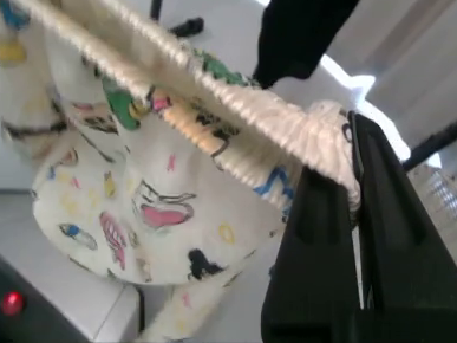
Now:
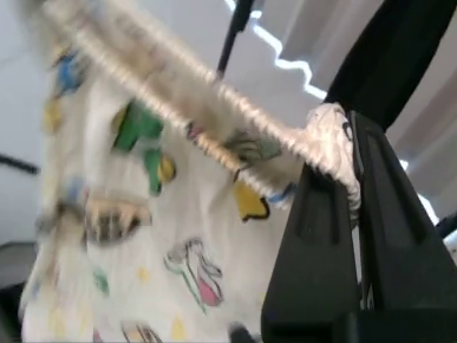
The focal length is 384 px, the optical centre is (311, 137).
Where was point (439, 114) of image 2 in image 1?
[421, 16]
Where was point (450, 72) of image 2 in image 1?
out of view
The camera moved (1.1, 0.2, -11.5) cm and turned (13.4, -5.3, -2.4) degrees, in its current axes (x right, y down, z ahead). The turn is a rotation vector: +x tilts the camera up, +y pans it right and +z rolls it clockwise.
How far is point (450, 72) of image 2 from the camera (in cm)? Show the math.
Match in image 1: out of view, so can't triangulate
Estimated depth ≈ 107.8 cm
